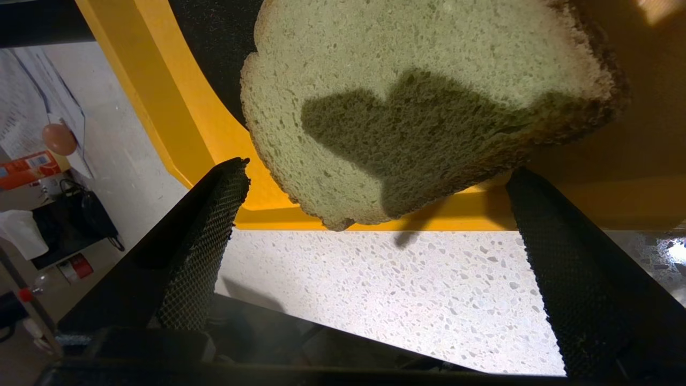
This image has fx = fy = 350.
Query: Find the depth of the surface at x=257, y=67. (in mm)
Result: about 152 millimeters
Query: Out of the surface at x=429, y=278 and the surface at x=263, y=27, which one is the farther away?
Result: the surface at x=429, y=278
Query: the surface at x=326, y=205 further from lens than the surface at x=629, y=222
Result: yes
Query: Find the distance between the surface at x=383, y=115 and the camera. (in mm)
Result: about 114 millimeters
Query: camera to the surface at x=511, y=42 distance pls
(in mm)
Result: about 80 millimeters
Query: Please give distance of the surface at x=629, y=222 from the surface at x=383, y=115. (in mm)
Result: about 78 millimeters
